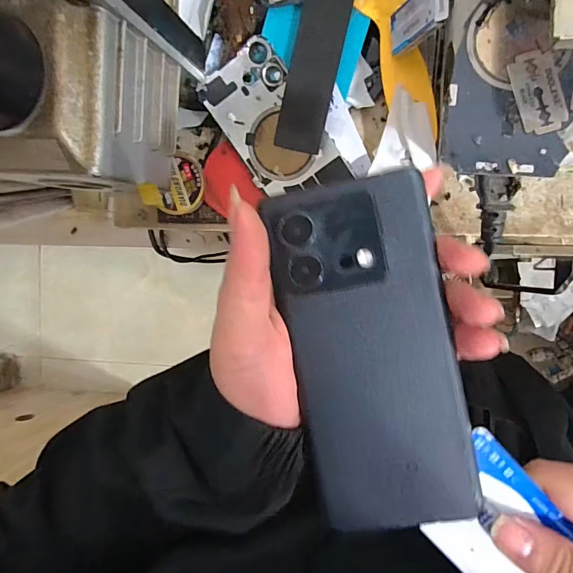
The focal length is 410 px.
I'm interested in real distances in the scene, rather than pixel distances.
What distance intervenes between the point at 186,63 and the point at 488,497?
299 millimetres

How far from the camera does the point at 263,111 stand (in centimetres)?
30.1

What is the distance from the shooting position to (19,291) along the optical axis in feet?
5.227

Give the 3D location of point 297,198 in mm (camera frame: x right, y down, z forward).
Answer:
(6, -40, 183)

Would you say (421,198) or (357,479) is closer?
(421,198)

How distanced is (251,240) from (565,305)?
0.943 metres

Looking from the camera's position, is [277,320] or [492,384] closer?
[277,320]

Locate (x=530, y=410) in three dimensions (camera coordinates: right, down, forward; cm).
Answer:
(18.1, 9.1, 29.6)

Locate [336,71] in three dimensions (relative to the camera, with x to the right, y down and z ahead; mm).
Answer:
(36, -152, 280)

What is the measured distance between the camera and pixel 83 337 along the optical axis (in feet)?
5.464

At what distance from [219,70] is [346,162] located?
0.115 m

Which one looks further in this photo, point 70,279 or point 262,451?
point 70,279

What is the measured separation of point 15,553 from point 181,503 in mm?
113

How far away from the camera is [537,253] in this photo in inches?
12.81

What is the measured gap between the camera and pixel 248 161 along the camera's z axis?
0.312 metres

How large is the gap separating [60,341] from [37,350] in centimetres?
7.8

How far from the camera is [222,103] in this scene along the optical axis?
0.305 m

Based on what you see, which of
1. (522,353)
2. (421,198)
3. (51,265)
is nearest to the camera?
(421,198)

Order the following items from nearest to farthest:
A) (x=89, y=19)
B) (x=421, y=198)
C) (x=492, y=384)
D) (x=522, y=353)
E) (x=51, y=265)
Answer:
1. (x=421, y=198)
2. (x=89, y=19)
3. (x=492, y=384)
4. (x=522, y=353)
5. (x=51, y=265)

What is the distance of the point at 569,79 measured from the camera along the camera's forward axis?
194 mm

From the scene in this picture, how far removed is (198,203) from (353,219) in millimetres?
186

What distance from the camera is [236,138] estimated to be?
0.310 metres

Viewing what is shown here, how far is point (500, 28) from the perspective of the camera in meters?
0.200
